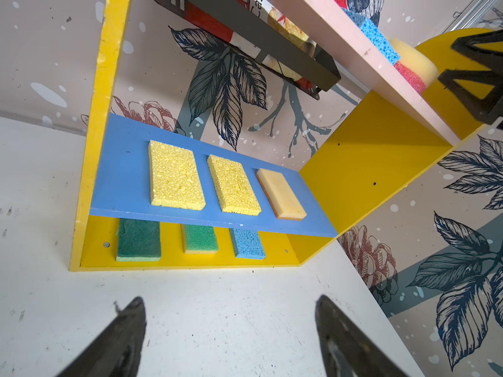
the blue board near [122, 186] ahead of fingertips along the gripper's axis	188 mm
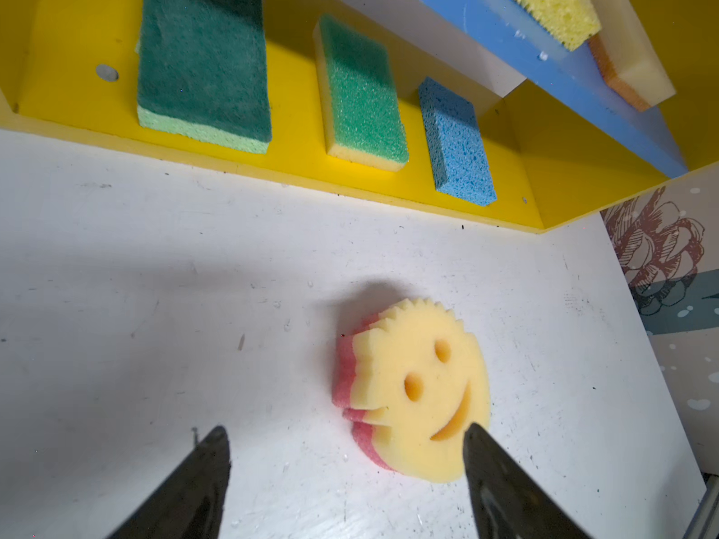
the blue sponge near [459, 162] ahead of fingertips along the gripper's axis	250 mm
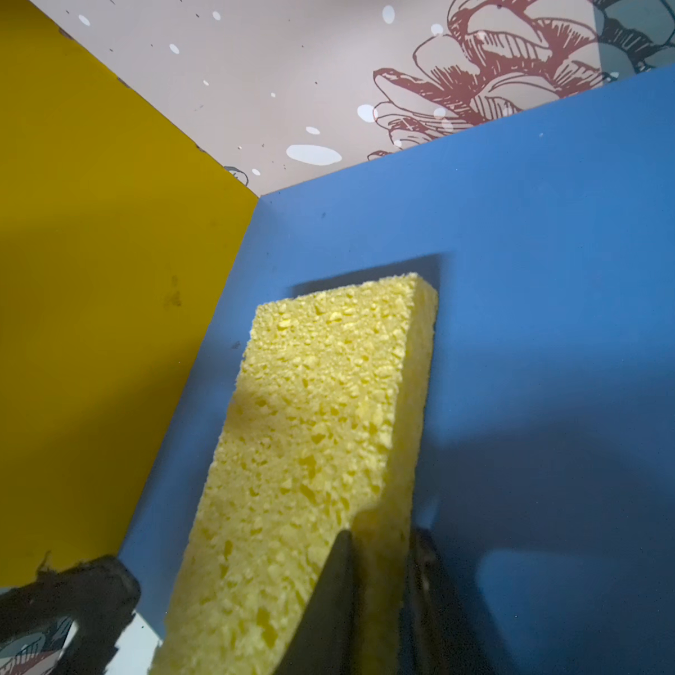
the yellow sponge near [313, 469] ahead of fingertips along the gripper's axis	17 mm
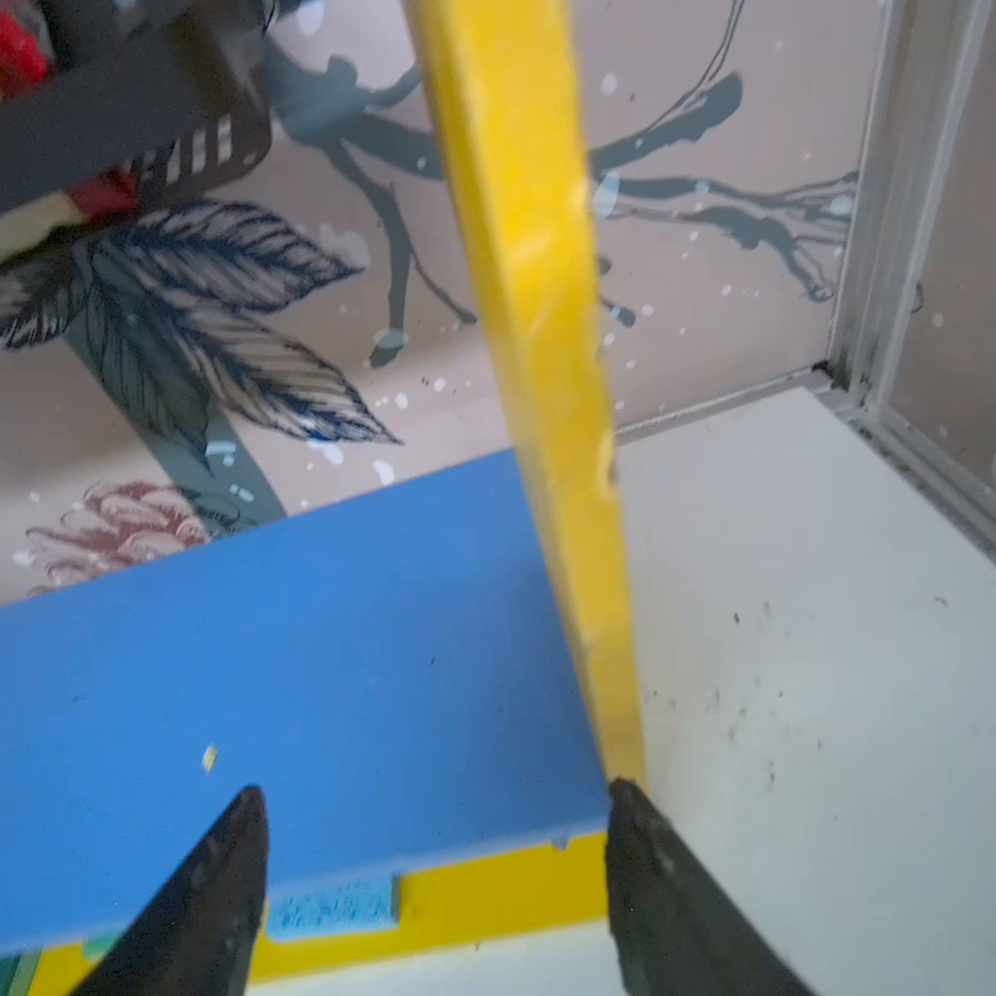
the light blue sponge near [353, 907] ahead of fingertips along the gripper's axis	118 mm
